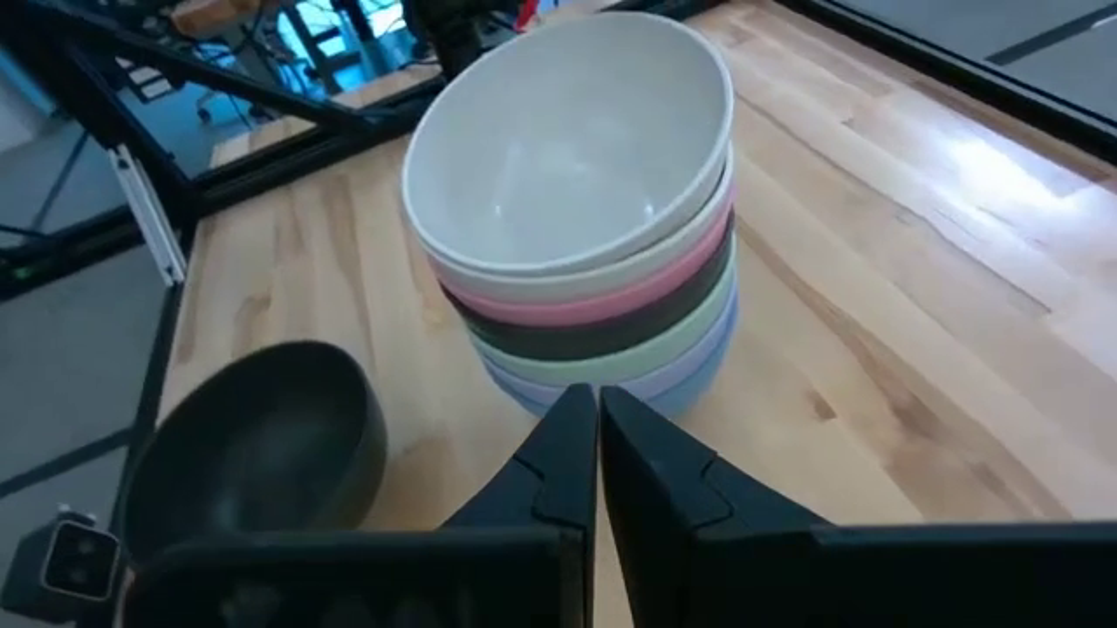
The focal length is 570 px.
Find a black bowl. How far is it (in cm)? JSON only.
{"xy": [262, 459], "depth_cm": 36.9}
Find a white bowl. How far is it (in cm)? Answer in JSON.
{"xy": [568, 149], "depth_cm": 29.6}
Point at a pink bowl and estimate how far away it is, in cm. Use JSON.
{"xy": [536, 314], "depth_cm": 22.6}
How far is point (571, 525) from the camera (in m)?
0.06
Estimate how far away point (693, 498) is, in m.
0.07
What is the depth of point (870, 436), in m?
0.31
